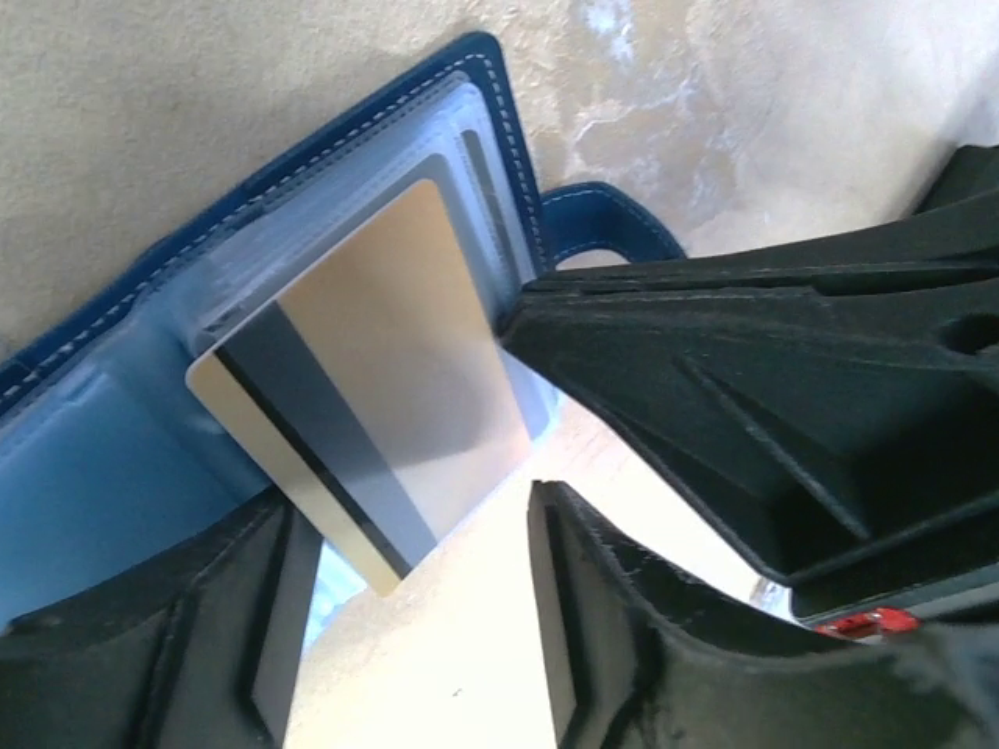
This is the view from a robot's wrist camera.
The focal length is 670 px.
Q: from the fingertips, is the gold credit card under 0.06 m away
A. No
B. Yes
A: B
